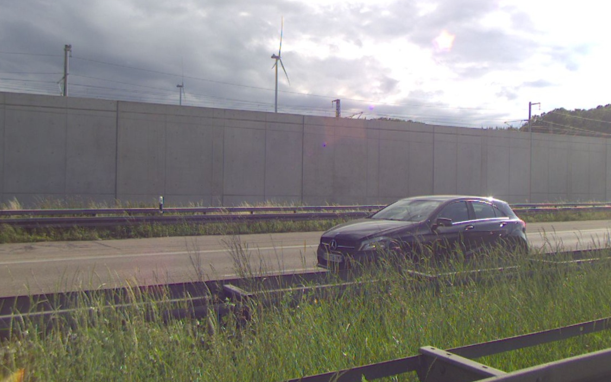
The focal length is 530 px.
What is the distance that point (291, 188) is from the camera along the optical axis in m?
28.9

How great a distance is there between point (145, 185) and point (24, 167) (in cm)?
1555

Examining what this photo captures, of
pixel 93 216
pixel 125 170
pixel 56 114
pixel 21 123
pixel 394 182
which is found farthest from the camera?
pixel 394 182

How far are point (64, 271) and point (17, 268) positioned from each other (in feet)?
2.67

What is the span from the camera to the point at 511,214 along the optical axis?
9.99 meters

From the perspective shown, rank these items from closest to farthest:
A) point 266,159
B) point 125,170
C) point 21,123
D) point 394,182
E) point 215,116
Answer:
point 21,123 → point 125,170 → point 215,116 → point 266,159 → point 394,182

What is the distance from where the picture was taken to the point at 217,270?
9.48 meters

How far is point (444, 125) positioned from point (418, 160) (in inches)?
124

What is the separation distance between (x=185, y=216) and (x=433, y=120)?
2082 centimetres

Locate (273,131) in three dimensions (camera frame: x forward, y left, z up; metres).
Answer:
(28.10, 1.71, 3.04)

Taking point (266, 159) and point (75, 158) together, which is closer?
point (75, 158)

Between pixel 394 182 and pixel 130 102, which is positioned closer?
pixel 130 102

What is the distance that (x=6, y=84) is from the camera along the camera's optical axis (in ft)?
29.0

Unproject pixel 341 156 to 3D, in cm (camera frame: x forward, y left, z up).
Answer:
(3072, -203, 194)

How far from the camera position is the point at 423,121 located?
34.3 meters

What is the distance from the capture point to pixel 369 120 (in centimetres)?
3180

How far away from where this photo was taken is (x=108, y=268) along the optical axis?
31.5 feet

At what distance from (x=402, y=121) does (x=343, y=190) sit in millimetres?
6086

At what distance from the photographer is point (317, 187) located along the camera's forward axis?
29.8 meters

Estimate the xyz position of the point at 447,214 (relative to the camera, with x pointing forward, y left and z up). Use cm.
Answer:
(1037, -269, -43)

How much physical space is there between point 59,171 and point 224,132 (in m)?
7.99

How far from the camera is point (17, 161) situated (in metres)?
8.88
